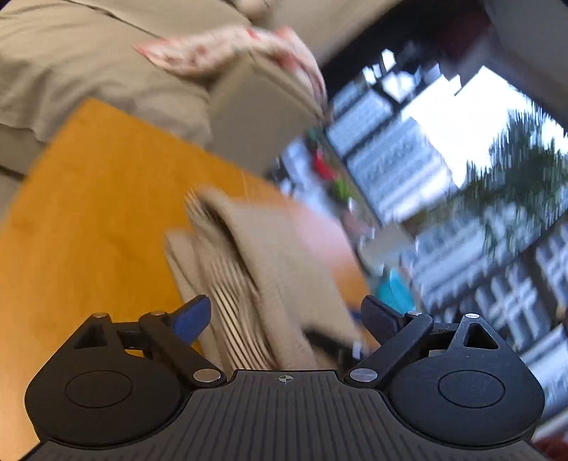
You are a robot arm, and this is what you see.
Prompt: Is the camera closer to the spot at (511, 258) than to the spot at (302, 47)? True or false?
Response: False.

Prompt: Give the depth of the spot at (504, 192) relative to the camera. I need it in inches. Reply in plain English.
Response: 57.3 in, roughly.

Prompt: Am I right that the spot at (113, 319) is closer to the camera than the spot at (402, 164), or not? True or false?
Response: True.

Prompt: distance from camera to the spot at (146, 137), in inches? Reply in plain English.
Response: It's roughly 11.8 in from the lens.

